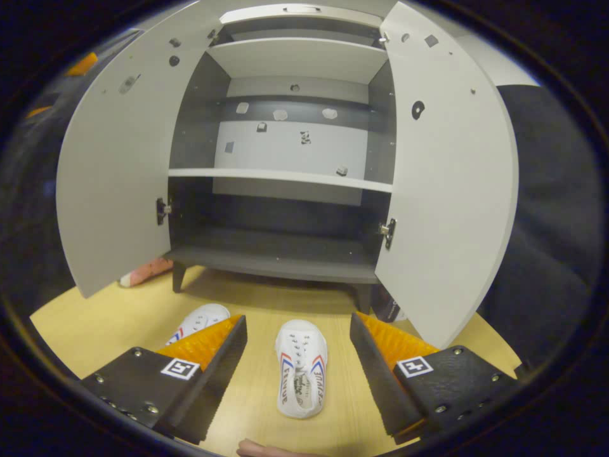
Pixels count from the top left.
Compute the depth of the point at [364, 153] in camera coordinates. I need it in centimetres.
60.0
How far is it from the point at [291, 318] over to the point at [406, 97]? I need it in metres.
0.563
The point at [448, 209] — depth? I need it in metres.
0.198
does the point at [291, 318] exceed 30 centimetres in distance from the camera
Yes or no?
yes
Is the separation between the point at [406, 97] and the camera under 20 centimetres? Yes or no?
no
